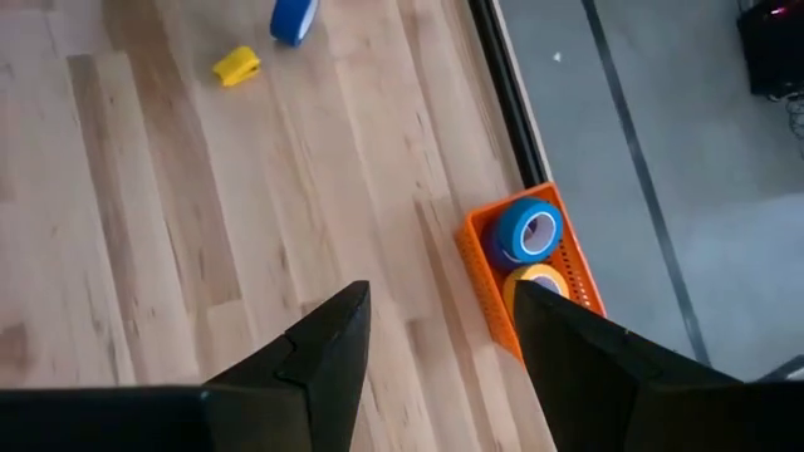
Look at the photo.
Prompt: How far does the TCP still need to travel forward to reach the level of the blue tape roll at (529, 227)?
Response: 28.8 cm

Prompt: The yellow roll at (540, 269) — how far ahead of the fingertips along the approach axis?
Response: 26.3 cm

Prompt: Is the gripper more to the left than the blue tape roll at (529, 227) is? Yes or no?
Response: yes

Prompt: Relative to the gripper, is the orange basket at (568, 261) on the left? Yes or no?
Response: no

Prompt: If I wanted my jaws lined up with the yellow roll at (540, 269), how far would I slide sideways?
Response: 11.5 cm to the right

